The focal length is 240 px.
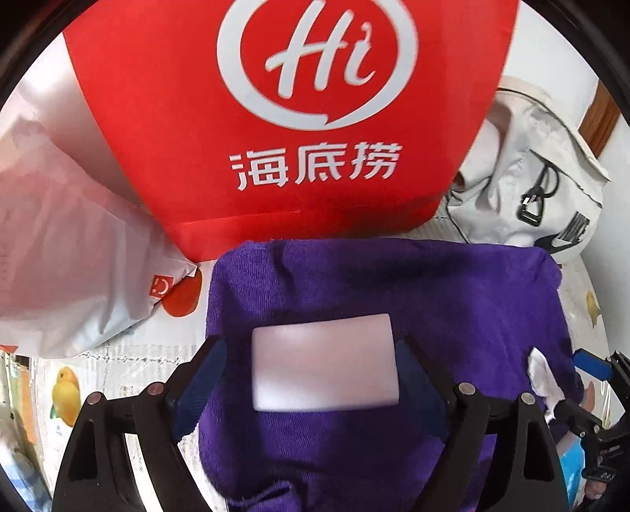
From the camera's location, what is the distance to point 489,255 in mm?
175

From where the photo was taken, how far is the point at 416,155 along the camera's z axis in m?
0.126

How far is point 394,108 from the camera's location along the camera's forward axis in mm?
96

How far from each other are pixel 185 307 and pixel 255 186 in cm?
11.4

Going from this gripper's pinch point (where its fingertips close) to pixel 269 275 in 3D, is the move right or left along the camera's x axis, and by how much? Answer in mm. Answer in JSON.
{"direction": "left", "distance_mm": 26}

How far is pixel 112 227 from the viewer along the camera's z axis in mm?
123

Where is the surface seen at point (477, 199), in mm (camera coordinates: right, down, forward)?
(162, -72, 186)

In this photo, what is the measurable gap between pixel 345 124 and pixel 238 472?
199 millimetres

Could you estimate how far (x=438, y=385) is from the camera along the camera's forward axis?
7.1cm

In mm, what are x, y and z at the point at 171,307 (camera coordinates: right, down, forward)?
(-116, 28, 176)

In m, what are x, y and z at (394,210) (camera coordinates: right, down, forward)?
(0.063, -0.048, 0.173)

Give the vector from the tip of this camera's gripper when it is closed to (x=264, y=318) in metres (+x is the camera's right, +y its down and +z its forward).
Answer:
(-0.032, -0.004, 0.032)

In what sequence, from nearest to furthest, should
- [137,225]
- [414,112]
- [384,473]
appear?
[414,112], [384,473], [137,225]

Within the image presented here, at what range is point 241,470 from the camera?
4.05 inches

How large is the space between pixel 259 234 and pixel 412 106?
13.3 centimetres

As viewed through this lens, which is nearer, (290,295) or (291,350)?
(291,350)

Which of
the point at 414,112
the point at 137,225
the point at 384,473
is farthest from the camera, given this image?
the point at 137,225

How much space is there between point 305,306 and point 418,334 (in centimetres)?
9.0

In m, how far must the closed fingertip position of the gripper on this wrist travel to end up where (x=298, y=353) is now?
0.013

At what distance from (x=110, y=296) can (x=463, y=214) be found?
0.322 metres

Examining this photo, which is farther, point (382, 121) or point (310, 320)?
point (310, 320)

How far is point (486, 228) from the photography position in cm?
18.7

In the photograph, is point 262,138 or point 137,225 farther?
point 137,225

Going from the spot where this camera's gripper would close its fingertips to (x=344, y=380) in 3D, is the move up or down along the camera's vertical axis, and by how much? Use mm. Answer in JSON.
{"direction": "down", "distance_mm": 25}

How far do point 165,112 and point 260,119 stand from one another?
4.6 centimetres

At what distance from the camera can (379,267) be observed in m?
0.170

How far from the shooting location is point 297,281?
16.8 cm
